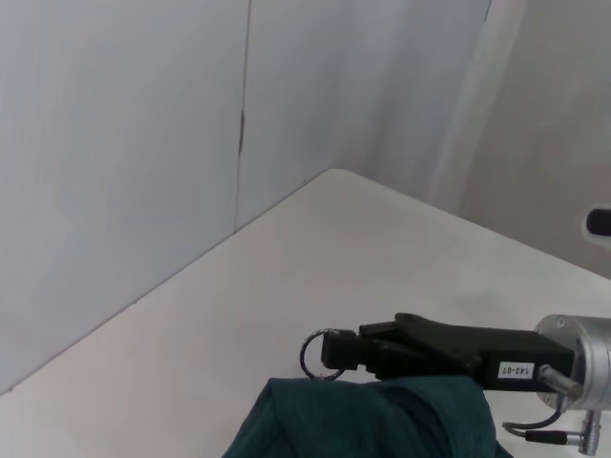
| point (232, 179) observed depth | 23.3 in. |
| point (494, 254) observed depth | 27.1 in. |
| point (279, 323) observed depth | 21.6 in. |
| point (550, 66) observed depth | 50.4 in. |
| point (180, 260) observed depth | 22.7 in. |
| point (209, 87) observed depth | 19.5 in. |
